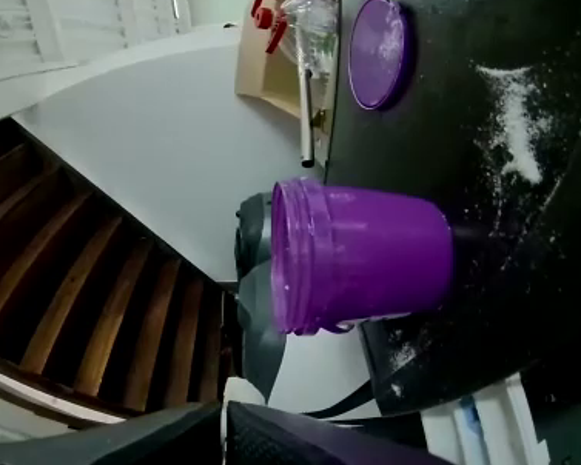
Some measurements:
(1) Is the spot at column 247, row 361 further away from the camera than the spot at column 278, row 154? Reply YES or NO.
Solution: NO
(2) Along the viewing direction, how far away is the spot at column 188, row 371 in inches? No need to be exact. Digits only.
Solution: 45
(3) Give me the depth of the spot at column 14, row 285. I need it in inches. No need to be exact. Digits only.
Solution: 21
(4) Work out how far the spot at column 167, row 194 is from the camera's viewpoint. I need it in inches. No need to be exact. Digits only.
Solution: 56
(5) Which is further into the scene, the spot at column 179, row 259 or the spot at column 359, row 414?
Solution: spot at column 179, row 259
(6) Can you measure the spot at column 14, row 285 to the spot at column 359, row 414 in inches? No need to be exact. Digits only.
Solution: 55
